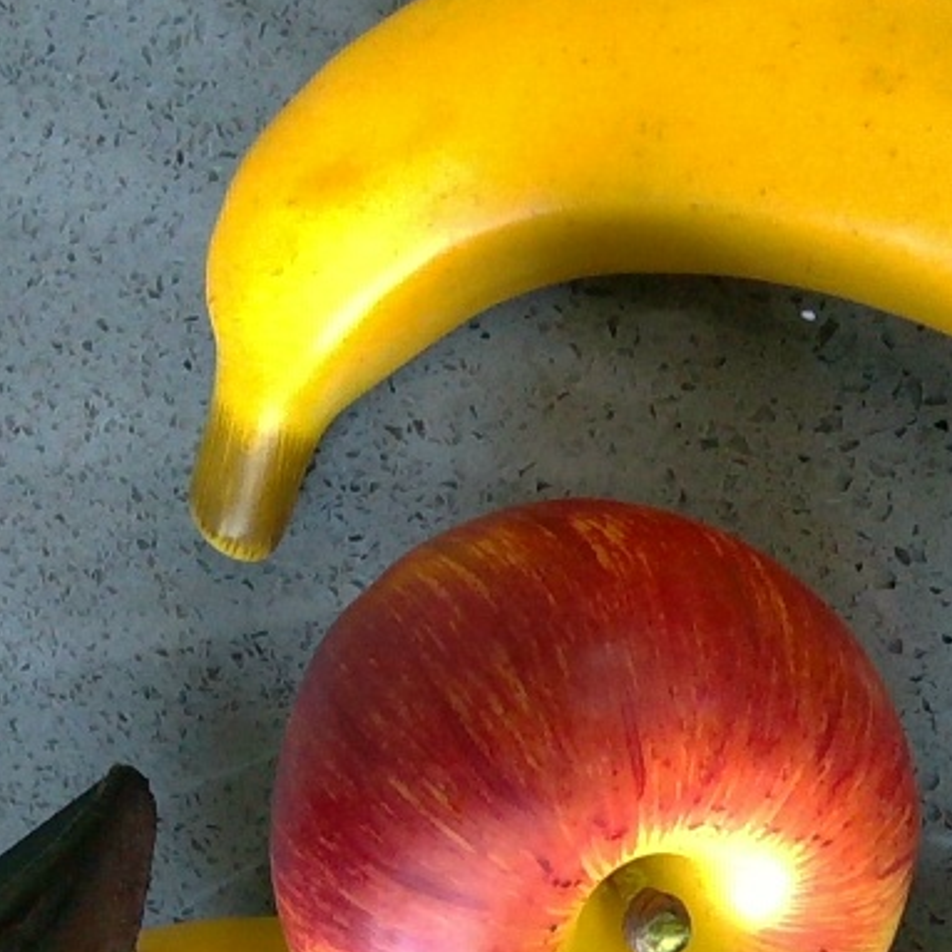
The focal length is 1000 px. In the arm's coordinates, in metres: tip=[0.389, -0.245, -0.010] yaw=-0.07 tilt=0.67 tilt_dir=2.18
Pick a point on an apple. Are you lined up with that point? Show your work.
Apple: pixel (597, 819)
Where the gripper would land if lowered straight down: (542, 804)
Error right in the image: about 0.008 m
Error up in the image: about 0.002 m
Image right, in the arm's axes = (cos(yaw), sin(yaw)) = (cos(-0.07), sin(-0.07)) = (0.998, -0.070)
Image up, in the arm's axes = (-sin(yaw), cos(yaw)) = (0.070, 0.998)
Move = error right * image right + error up * image up = 0.008 * (0.998, -0.070) + 0.002 * (0.070, 0.998) = (0.008, 0.001) m
Target = tip + move = (0.389, -0.245) + (0.008, 0.001) = (0.397, -0.244) m
Distance to move = sqrt(0.008^2 + 0.001^2) = 0.008 m
Lined up (within 0.02 m)? 0.008 < 0.02, so yes
